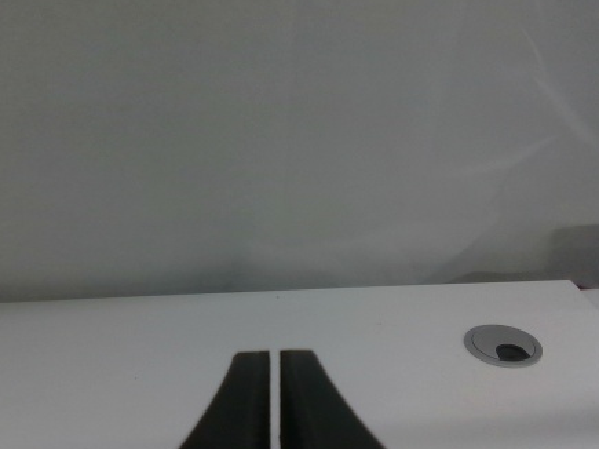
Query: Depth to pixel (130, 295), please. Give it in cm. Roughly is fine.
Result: 59
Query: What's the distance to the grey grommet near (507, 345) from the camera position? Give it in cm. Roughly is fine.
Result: 50
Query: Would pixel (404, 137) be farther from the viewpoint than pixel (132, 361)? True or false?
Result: True
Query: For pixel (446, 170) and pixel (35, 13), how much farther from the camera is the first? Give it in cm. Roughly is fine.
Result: 12
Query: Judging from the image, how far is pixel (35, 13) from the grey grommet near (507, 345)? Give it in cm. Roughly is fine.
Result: 45
